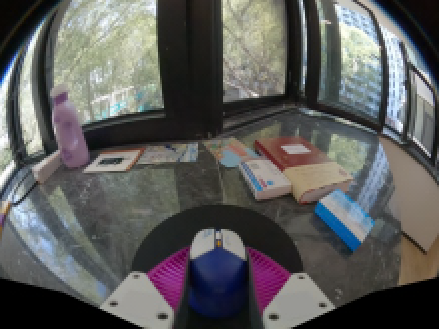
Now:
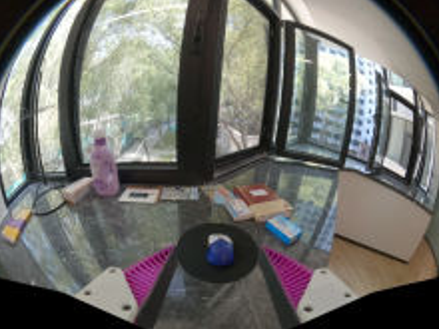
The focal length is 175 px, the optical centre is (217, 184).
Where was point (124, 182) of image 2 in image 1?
[98, 147]
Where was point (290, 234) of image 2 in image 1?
[359, 231]
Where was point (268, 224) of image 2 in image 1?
[320, 208]
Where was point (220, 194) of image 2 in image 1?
[233, 151]
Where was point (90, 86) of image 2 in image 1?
[62, 47]
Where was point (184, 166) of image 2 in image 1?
[175, 113]
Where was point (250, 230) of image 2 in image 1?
[286, 220]
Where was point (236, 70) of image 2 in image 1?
[246, 0]
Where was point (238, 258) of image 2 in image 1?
hidden
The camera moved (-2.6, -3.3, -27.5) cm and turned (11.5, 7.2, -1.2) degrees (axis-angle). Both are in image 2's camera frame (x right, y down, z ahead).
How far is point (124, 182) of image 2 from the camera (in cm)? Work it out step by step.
Same point in image 1: (98, 147)
Lens distortion: too large to triangulate
Depth by eye ≈ 72.0 cm
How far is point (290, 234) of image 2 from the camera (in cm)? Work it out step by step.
Same point in image 1: (359, 231)
Lens distortion: too large to triangulate
Depth by eye ≈ 47.4 cm
